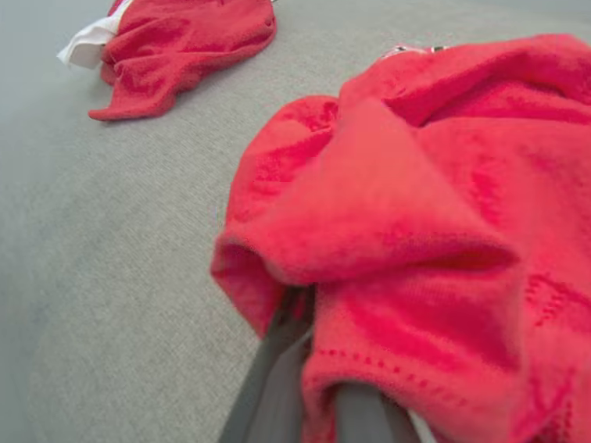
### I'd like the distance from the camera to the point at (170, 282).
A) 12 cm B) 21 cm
B) 21 cm

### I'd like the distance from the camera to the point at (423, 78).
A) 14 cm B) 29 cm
A) 14 cm

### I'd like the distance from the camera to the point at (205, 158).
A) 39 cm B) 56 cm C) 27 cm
C) 27 cm

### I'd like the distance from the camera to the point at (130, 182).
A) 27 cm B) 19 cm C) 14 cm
A) 27 cm

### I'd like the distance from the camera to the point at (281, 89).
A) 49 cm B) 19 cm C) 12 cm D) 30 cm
D) 30 cm

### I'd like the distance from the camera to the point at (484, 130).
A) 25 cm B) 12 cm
B) 12 cm

